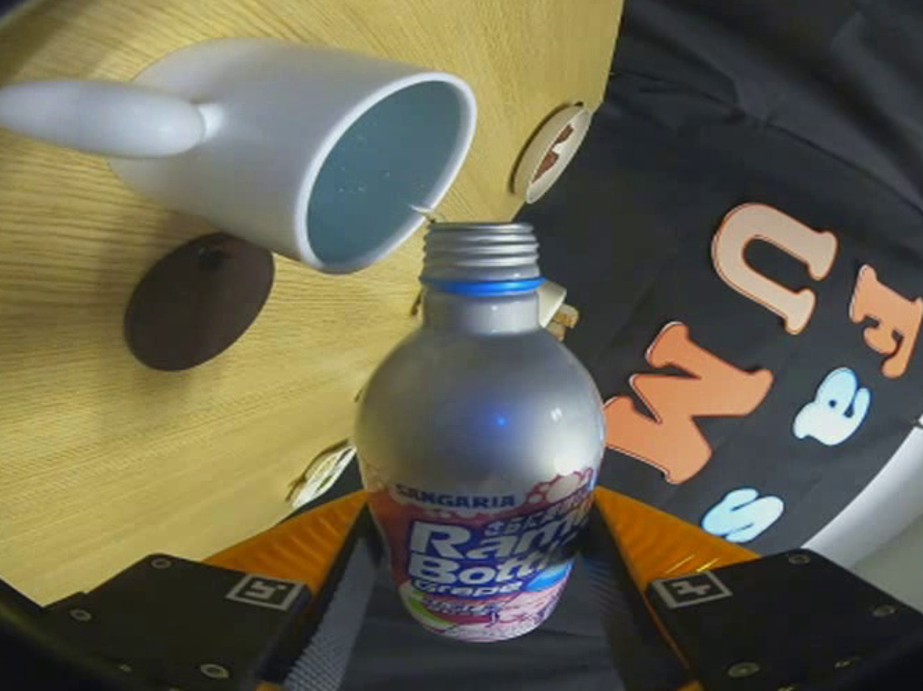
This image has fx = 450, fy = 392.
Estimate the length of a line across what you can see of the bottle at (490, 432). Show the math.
Real size: about 6.1 cm
Edges: (355, 432), (603, 432)
Apparent size = 603 - 355 = 248 px
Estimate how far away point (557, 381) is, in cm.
10.0
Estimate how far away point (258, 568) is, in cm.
8.3
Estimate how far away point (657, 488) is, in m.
0.781
